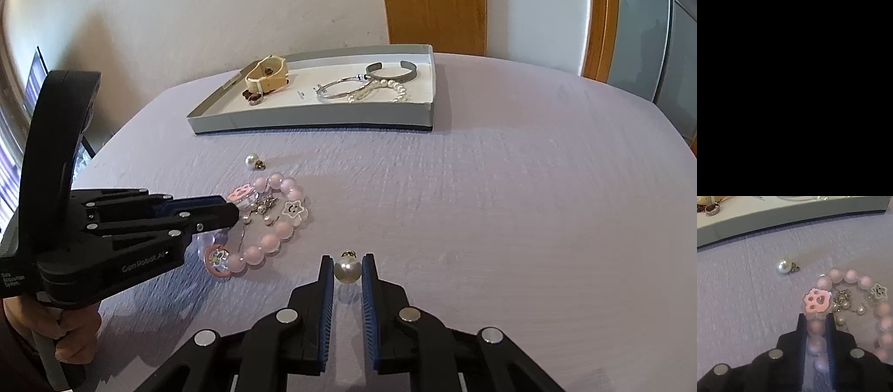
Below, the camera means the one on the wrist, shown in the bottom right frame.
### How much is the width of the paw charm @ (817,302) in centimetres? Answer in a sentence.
It measures about 2.1 cm.

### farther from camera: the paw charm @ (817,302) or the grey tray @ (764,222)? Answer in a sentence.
The grey tray sits farther back.

